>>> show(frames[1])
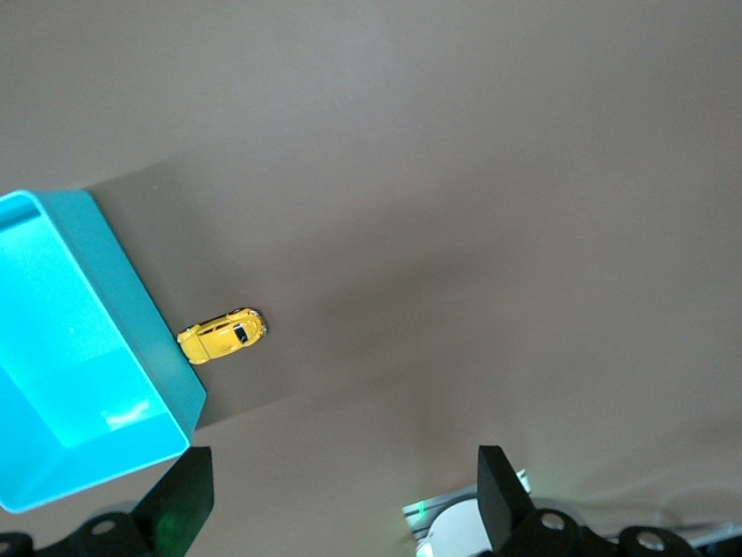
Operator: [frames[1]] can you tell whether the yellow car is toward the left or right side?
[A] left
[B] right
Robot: [A] left
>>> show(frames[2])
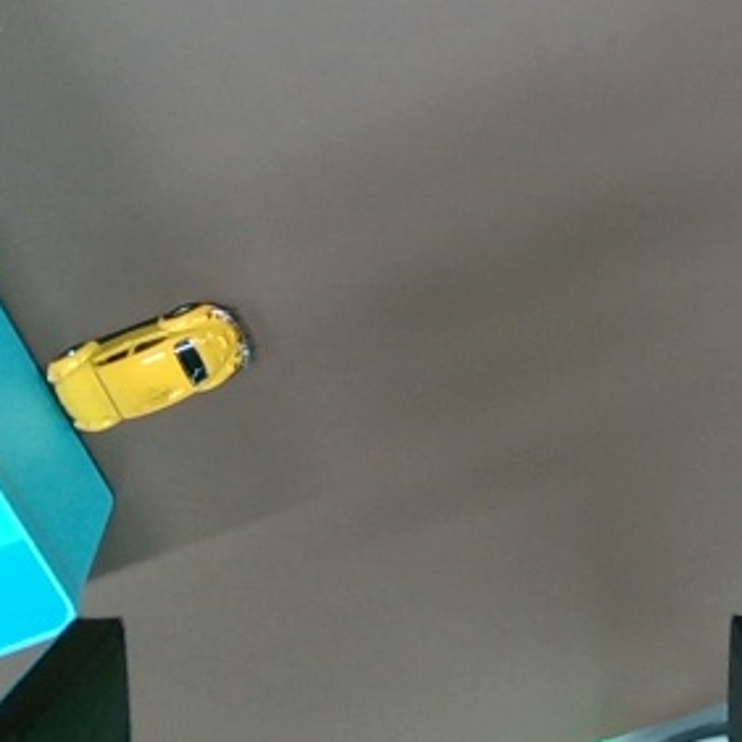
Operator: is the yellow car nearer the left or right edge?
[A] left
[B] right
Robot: [A] left
